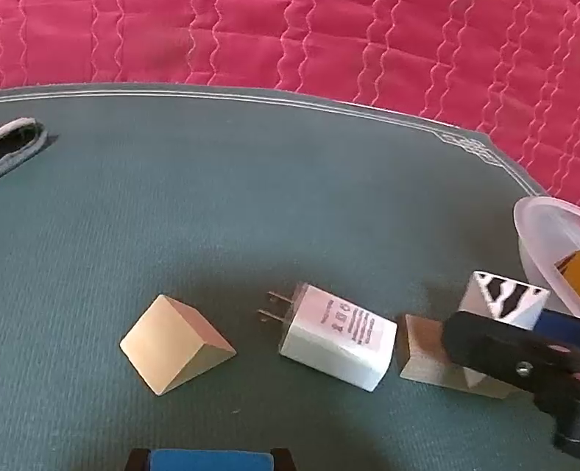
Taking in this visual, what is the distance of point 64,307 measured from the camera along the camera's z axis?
0.589 ft

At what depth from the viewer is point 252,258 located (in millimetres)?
236

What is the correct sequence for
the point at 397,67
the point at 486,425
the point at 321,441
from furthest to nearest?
the point at 397,67 → the point at 486,425 → the point at 321,441

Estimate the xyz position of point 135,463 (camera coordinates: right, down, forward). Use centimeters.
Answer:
(-3.6, 5.3, 9.2)

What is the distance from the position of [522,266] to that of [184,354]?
0.266 metres

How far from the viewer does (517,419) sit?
188mm

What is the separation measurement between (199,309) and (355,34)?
0.417m

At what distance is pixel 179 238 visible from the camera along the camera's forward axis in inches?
9.32

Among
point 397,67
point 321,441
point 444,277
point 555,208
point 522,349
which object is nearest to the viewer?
point 522,349

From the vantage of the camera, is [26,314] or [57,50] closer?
[26,314]

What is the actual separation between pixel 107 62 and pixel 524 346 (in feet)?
1.475

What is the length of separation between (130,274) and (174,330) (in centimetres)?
5.7

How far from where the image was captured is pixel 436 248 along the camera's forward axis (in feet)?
0.962

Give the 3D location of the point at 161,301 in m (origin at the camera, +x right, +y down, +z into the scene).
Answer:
(-0.050, 0.025, 0.170)

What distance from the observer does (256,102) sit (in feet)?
1.455

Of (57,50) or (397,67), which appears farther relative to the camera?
(397,67)

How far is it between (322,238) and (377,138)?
0.692 feet

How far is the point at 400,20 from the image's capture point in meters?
0.493

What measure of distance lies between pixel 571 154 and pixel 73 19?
2.432 feet

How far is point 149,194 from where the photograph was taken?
26.6cm

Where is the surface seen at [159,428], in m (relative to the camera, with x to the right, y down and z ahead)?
(-0.045, 0.067, 0.144)

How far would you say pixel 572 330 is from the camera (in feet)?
0.577

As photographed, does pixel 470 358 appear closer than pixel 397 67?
Yes
